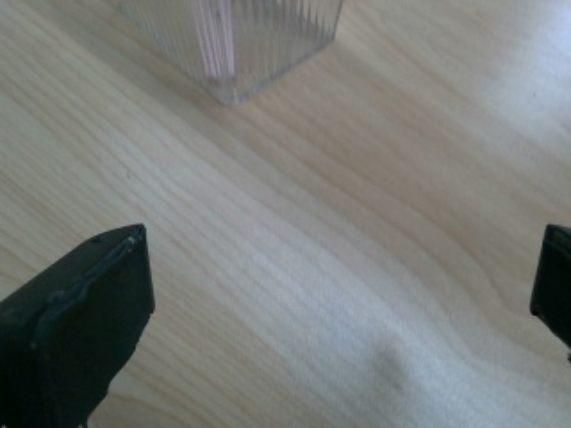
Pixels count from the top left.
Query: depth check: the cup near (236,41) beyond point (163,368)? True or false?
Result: True.
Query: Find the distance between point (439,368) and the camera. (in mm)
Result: 142
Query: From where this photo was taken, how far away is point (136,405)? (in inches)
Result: 5.3
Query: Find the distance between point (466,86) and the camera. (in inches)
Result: 8.1
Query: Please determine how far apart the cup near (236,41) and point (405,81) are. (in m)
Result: 0.096
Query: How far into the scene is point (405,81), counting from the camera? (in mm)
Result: 205
